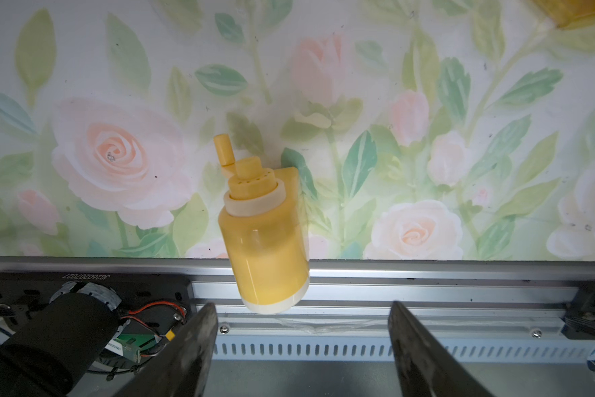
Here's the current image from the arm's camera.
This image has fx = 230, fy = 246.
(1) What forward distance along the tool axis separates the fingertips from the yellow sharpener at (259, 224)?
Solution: Roughly 1.4 inches.
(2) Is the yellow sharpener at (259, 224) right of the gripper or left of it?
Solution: Hmm, left.
